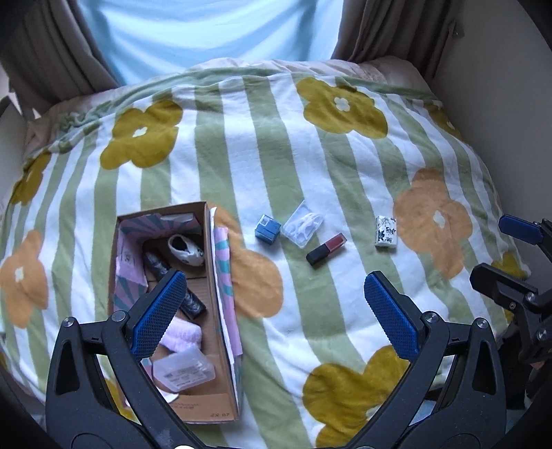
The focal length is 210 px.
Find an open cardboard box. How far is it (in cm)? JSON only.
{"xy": [220, 304], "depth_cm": 24.5}
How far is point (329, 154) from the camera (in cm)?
45.4
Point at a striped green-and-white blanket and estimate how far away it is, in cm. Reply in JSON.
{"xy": [310, 155], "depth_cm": 45.2}
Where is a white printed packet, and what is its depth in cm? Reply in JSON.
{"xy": [386, 231], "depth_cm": 39.8}
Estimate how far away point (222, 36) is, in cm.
66.7
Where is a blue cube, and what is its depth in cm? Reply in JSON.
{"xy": [267, 229], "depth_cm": 37.3}
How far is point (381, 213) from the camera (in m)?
0.434
